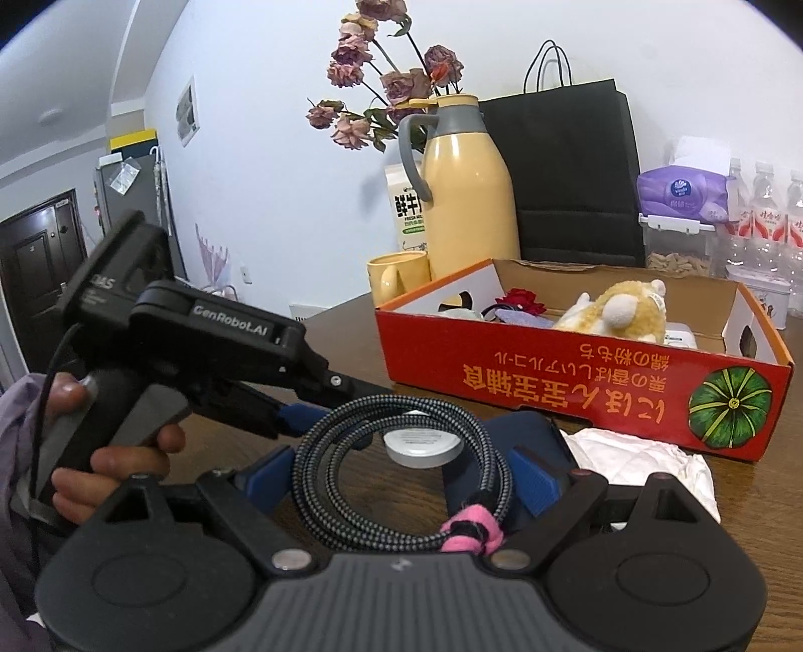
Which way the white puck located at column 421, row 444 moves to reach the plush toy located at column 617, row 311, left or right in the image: right.
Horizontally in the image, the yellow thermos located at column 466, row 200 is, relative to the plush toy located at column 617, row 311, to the left.
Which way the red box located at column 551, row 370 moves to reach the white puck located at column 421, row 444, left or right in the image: left.
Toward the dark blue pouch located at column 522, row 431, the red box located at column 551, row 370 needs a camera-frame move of 31 mm left, 34 mm down and 33 mm back.
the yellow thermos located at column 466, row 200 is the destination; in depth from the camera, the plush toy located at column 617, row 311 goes farther
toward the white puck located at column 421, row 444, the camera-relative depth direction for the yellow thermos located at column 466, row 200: closer
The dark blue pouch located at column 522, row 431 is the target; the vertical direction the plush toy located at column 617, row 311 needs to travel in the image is down.
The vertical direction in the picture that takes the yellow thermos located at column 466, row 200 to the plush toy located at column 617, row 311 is down.
